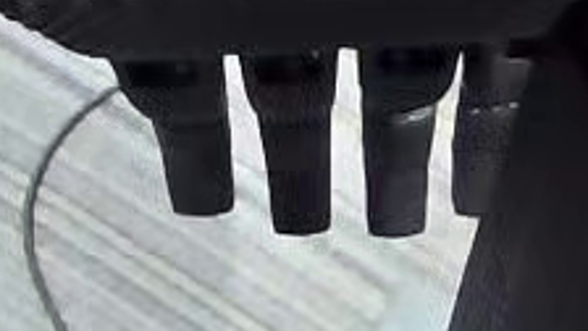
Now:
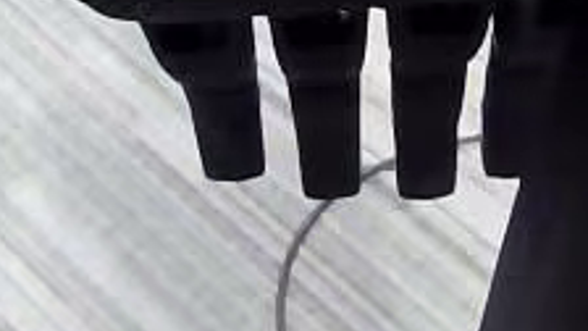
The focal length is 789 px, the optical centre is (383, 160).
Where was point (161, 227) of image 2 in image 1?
out of view
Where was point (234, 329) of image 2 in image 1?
out of view
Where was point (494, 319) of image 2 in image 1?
on the gripper
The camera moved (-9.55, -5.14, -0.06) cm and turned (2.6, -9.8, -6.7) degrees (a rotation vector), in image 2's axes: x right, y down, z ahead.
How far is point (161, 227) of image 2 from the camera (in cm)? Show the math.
Same point in image 1: out of view, so can't triangulate
Depth by eye ≈ 60.5 cm
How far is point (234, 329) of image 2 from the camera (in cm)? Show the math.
Same point in image 1: out of view, so can't triangulate
Depth by eye ≈ 58.0 cm
